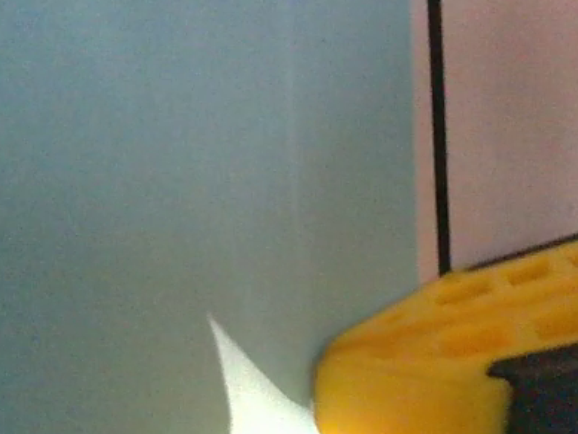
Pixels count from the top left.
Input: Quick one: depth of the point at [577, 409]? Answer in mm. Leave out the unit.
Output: 68
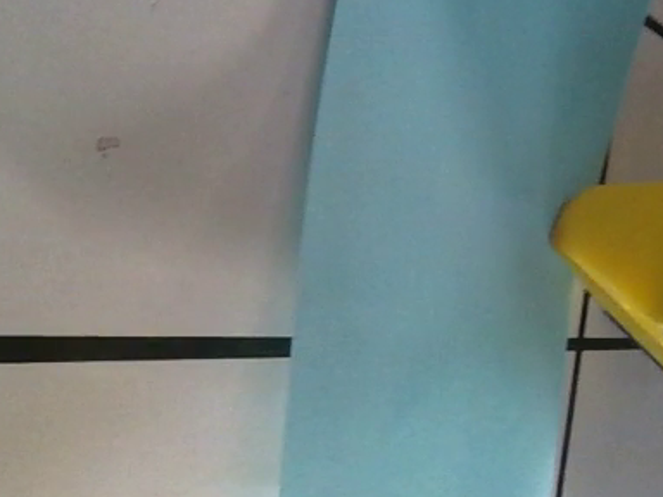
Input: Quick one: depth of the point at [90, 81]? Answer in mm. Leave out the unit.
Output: 107
